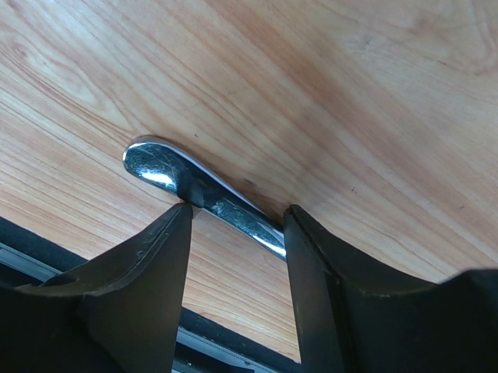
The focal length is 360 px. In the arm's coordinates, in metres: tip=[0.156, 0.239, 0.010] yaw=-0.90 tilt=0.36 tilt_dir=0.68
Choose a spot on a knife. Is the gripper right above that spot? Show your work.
Knife: pixel (162, 163)
Where the gripper would land: (237, 210)
Gap right in the picture: about -0.028 m
Gap up in the picture: about 0.022 m
Picture right, in the arm's axes = (cos(yaw), sin(yaw)) = (cos(-0.90), sin(-0.90)) = (0.622, -0.783)
Picture up, in the arm's axes = (-sin(yaw), cos(yaw)) = (0.783, 0.622)
Move = gap right * picture right + gap up * picture up = -0.028 * (0.622, -0.783) + 0.022 * (0.783, 0.622) = (0.000, 0.036) m
New position = tip + move = (0.156, 0.239) + (0.000, 0.036) = (0.156, 0.275) m
Distance to move = sqrt(0.000^2 + 0.036^2) = 0.036 m
Lined up (within 0.02 m)? 0.036 >= 0.02, so no
